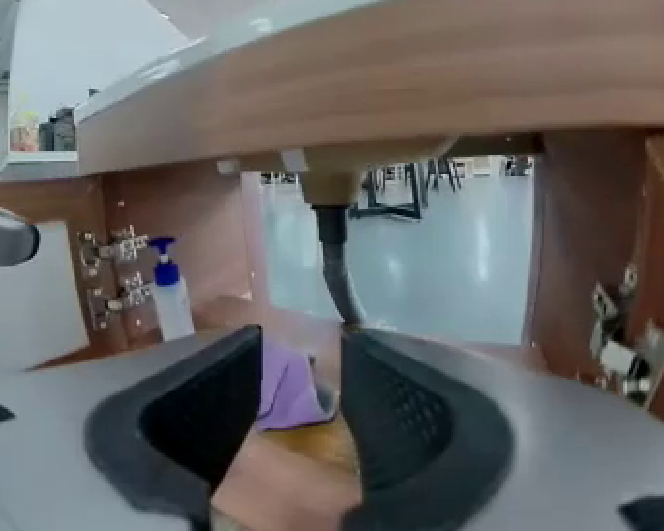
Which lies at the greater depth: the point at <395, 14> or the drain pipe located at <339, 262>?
the drain pipe located at <339, 262>

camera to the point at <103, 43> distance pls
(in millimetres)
2269mm

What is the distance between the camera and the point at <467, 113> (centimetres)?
11cm

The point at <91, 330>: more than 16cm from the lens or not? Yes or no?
yes

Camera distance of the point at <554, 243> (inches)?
13in

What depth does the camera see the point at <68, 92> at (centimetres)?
203cm

